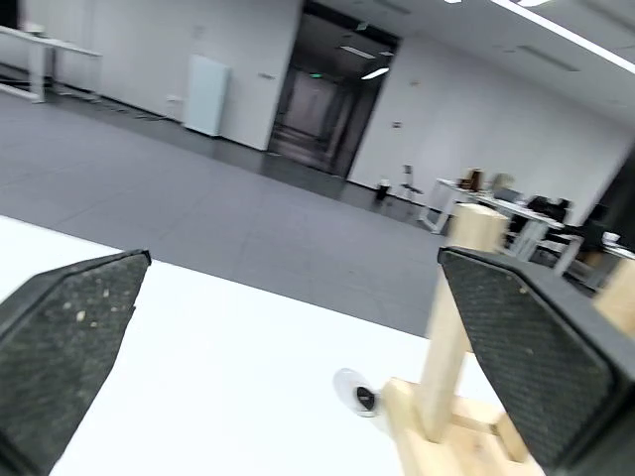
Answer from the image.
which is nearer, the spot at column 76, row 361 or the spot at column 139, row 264 The spot at column 76, row 361 is in front.
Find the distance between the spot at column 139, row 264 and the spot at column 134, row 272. 0.3 centimeters
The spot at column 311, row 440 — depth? 27.0 centimeters from the camera.
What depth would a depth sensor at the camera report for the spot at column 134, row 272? Estimated at 9.0 centimeters.
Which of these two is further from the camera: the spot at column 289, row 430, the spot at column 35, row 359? The spot at column 289, row 430, it's more distant.
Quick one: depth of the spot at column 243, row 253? The depth is 194.0 centimeters.
